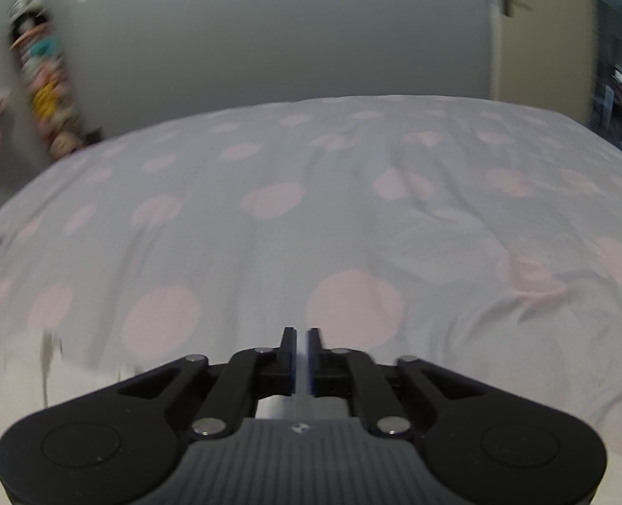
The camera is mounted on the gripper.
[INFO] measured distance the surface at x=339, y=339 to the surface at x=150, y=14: 171.5 cm
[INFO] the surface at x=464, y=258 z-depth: 23.5 cm
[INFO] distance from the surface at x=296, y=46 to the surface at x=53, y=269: 136.8 cm
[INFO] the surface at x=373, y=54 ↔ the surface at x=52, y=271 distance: 145.1 cm
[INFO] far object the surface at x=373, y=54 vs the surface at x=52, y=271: the surface at x=373, y=54
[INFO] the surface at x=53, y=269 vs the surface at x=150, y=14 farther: the surface at x=150, y=14
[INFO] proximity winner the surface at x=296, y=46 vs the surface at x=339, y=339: the surface at x=339, y=339
